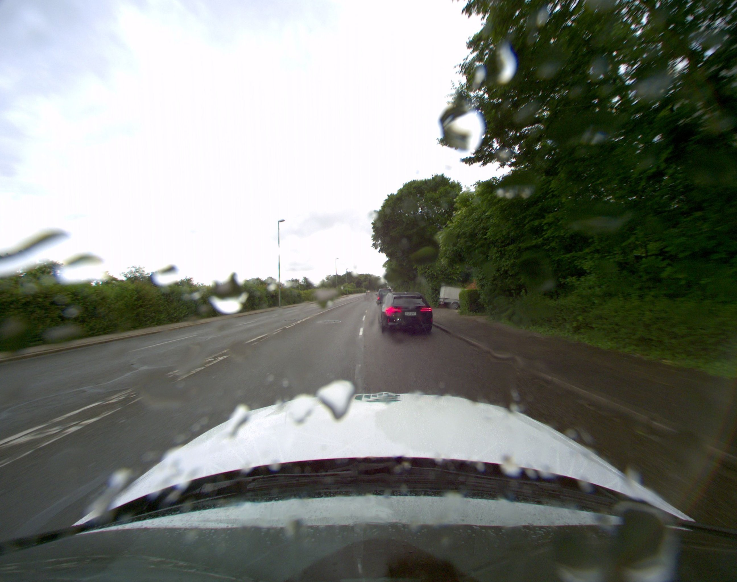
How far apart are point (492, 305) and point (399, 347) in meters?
6.28

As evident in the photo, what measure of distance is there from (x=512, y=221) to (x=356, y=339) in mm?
6031

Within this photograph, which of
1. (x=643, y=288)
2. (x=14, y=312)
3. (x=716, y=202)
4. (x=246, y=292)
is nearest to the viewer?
(x=716, y=202)

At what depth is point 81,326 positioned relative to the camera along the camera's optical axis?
38.1ft

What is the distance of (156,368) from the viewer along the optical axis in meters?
5.87

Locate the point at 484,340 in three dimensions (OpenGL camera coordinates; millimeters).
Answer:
(3090, -1409, -7672)

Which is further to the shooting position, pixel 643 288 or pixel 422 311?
pixel 422 311

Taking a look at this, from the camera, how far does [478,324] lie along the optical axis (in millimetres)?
10723

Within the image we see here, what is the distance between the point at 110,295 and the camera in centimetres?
1315

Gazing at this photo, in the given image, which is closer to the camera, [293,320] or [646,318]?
[646,318]

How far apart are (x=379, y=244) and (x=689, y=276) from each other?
29130 millimetres

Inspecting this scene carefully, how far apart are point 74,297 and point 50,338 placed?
2069 mm

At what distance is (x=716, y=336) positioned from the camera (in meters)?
4.50

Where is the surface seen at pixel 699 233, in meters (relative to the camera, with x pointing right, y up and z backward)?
(6.26, 1.06, -5.30)

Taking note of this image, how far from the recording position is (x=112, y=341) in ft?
36.0

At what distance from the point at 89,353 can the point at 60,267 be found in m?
88.4

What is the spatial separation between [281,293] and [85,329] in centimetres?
2547

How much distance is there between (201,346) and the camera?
832 cm

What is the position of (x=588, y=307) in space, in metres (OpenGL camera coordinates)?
(5.12, -0.42, -6.57)

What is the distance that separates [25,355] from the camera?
27.3 feet

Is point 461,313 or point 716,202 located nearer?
point 716,202

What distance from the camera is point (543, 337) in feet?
24.2

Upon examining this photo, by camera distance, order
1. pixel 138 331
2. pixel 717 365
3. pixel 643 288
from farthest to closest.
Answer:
1. pixel 138 331
2. pixel 643 288
3. pixel 717 365
